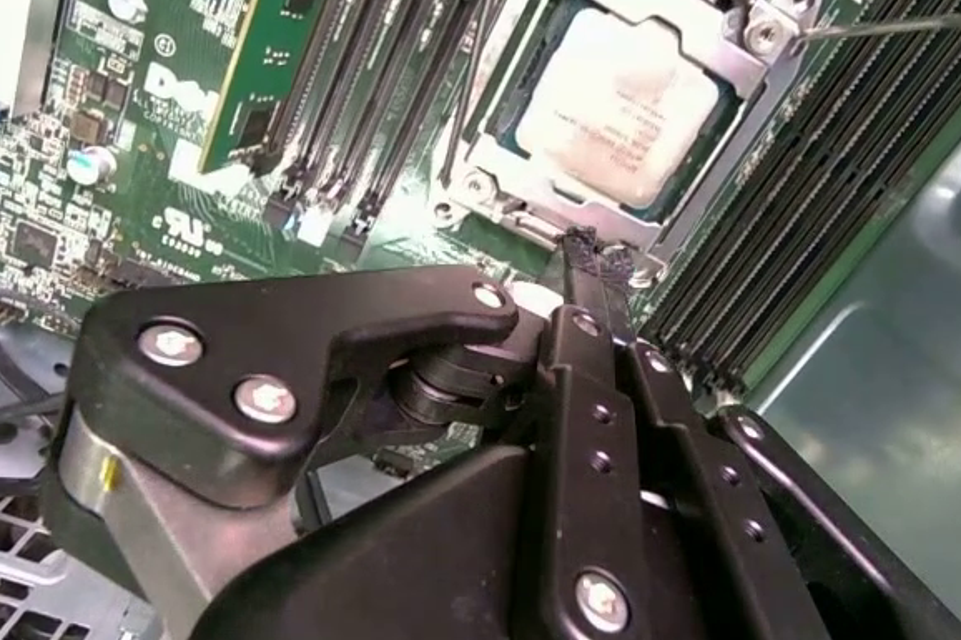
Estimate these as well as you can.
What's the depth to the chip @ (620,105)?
17.0 centimeters

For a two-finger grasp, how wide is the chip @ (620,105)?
4.4 centimeters

